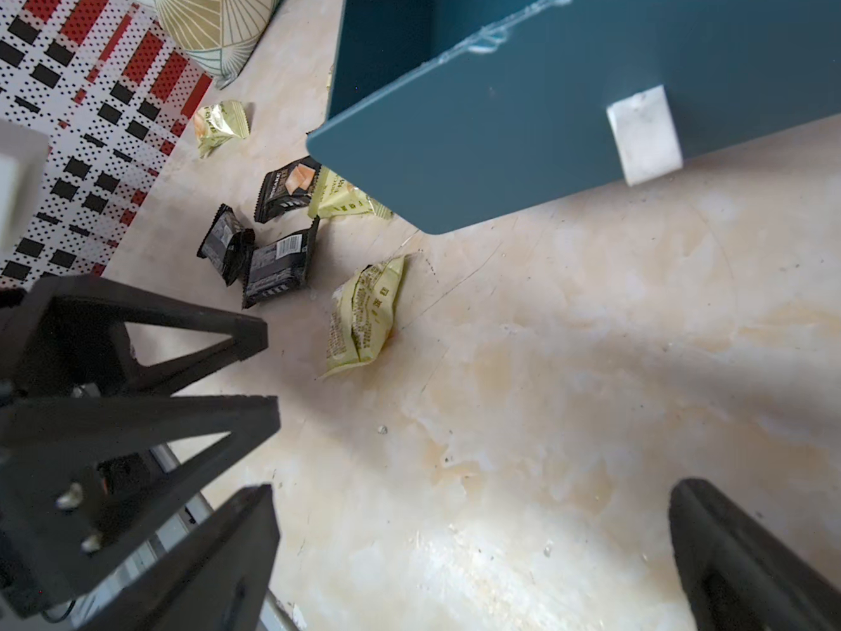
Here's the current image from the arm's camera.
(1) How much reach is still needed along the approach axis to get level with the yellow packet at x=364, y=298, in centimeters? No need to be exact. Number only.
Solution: 17
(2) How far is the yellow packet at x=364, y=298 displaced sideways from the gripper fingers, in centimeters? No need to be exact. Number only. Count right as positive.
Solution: -6
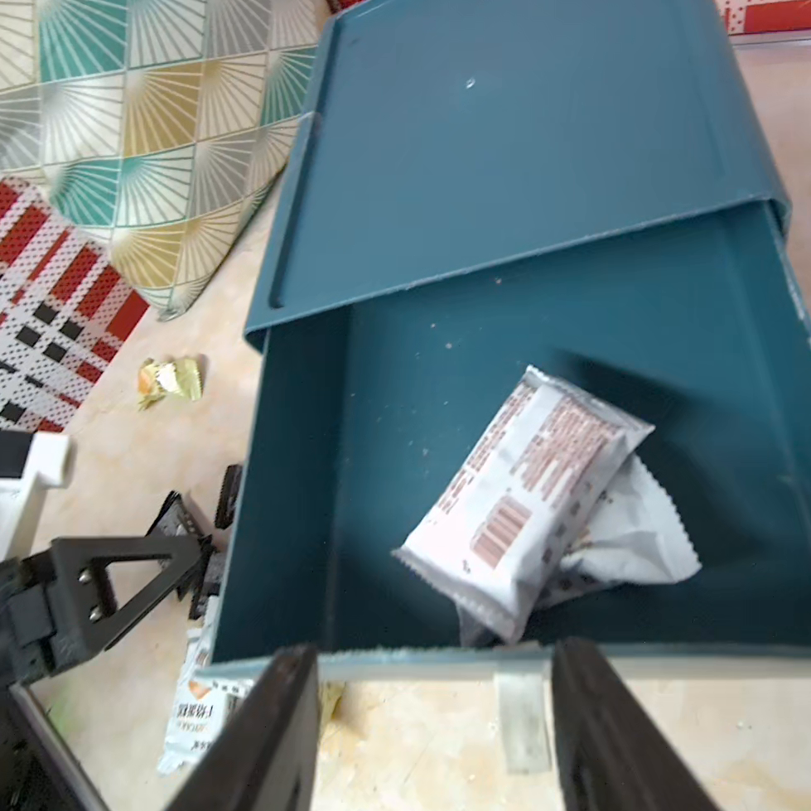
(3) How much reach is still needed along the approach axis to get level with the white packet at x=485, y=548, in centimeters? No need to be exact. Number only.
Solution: 7
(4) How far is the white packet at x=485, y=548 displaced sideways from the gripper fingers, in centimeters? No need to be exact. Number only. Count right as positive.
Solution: 2
